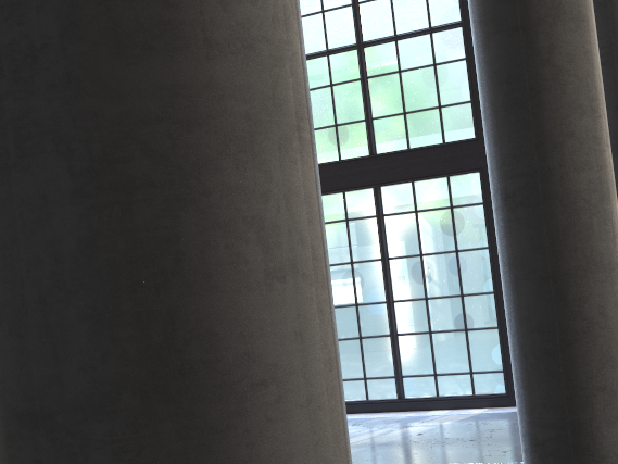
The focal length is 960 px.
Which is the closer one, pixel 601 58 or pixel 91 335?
pixel 91 335

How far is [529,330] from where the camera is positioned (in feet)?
13.2

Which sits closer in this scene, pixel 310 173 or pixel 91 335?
pixel 91 335

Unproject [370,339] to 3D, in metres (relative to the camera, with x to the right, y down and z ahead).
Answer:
(0.61, 1.06, 9.52)

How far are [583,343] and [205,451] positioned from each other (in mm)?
3042

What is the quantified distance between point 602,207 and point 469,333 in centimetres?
521

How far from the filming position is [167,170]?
1171mm

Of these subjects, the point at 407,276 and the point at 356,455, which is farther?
the point at 407,276

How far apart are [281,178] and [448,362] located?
813 centimetres

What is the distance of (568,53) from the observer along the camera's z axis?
398 centimetres

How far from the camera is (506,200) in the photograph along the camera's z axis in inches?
161

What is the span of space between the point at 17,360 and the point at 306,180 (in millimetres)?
444

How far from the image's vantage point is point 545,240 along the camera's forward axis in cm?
397

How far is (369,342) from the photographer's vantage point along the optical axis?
9.52 metres

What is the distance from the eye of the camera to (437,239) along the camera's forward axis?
9.21 m

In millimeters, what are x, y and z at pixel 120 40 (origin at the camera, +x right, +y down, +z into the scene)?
(-228, -231, 1168)

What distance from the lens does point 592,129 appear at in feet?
13.1

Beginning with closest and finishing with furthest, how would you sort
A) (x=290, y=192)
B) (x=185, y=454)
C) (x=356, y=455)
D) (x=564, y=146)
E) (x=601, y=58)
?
(x=185, y=454)
(x=290, y=192)
(x=564, y=146)
(x=601, y=58)
(x=356, y=455)

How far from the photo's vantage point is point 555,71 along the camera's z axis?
13.0 ft

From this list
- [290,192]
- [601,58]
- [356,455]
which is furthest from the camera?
[356,455]

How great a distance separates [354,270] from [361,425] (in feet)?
5.26

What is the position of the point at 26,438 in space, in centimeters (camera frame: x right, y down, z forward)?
(-35, 25, 118)

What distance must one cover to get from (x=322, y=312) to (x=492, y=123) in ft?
9.75
